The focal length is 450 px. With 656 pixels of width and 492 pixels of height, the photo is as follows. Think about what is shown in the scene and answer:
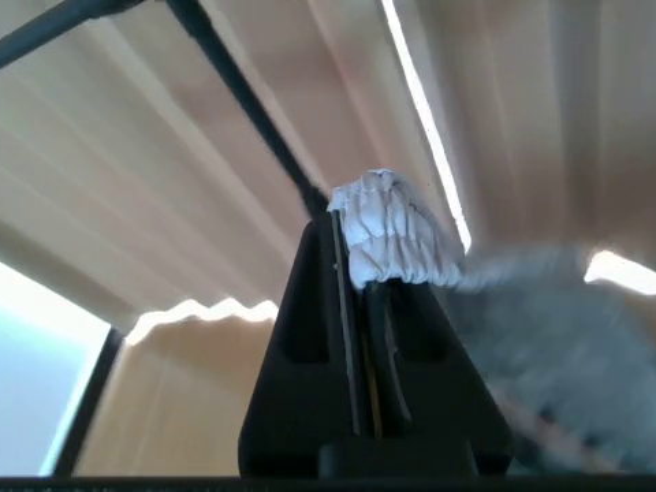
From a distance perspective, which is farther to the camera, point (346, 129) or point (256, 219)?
point (256, 219)

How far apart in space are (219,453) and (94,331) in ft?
2.249

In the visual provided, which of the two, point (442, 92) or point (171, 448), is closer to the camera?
point (442, 92)

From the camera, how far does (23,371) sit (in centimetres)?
140.4

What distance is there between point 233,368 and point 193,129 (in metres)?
0.878

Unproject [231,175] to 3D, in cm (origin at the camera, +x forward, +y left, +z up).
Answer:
(85.4, 18.5, 13.6)

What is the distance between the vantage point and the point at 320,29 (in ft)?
1.875

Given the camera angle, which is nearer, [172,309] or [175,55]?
[175,55]

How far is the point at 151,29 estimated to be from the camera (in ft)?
2.002

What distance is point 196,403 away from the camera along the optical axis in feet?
4.605

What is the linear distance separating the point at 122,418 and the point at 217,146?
1.177 meters

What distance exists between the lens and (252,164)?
32.27 inches

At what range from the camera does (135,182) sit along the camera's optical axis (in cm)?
91.0

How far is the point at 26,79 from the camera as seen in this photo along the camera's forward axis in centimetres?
72.1

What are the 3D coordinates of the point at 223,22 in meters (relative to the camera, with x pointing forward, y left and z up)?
(0.591, 0.140, 0.300)

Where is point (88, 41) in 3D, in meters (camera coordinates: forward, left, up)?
(0.644, 0.355, 0.303)

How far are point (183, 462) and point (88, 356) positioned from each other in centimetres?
55.8

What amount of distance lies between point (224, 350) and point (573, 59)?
1243mm

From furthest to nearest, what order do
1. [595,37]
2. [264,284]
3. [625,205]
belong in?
[264,284] → [625,205] → [595,37]

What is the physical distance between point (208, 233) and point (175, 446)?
762mm

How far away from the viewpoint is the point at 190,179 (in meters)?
0.882

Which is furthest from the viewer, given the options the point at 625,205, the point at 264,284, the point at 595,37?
the point at 264,284

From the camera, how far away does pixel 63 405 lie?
148.6cm
